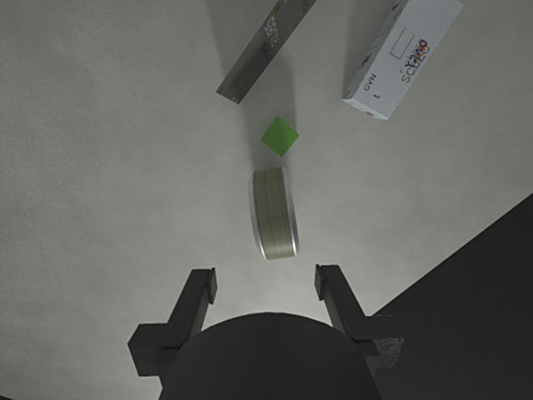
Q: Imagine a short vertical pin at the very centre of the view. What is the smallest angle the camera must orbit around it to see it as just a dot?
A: 24°
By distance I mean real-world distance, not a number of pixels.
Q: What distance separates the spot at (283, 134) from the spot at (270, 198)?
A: 65 millimetres
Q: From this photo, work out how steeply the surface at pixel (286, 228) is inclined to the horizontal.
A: 9°
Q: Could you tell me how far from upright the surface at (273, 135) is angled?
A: 90°
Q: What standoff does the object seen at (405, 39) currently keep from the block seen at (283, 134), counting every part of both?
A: 50 millimetres
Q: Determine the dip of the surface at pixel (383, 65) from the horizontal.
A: 0°
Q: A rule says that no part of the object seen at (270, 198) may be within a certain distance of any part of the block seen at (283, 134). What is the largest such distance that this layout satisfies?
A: 9 millimetres
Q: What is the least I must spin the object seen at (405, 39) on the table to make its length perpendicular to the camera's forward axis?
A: 65°
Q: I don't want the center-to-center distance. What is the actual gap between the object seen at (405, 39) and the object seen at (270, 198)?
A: 79 millimetres
